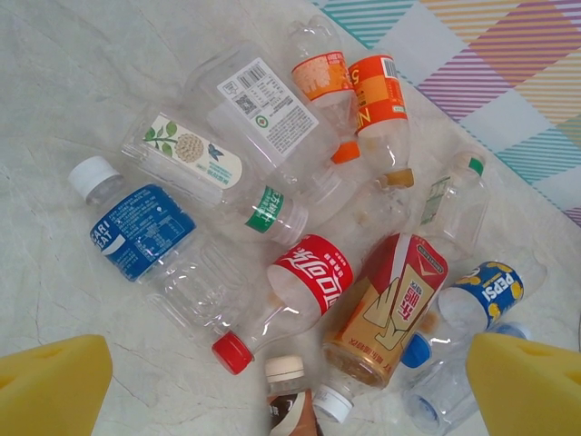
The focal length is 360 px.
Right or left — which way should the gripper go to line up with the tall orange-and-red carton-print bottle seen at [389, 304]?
Right.

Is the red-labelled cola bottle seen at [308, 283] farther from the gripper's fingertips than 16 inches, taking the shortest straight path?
No.

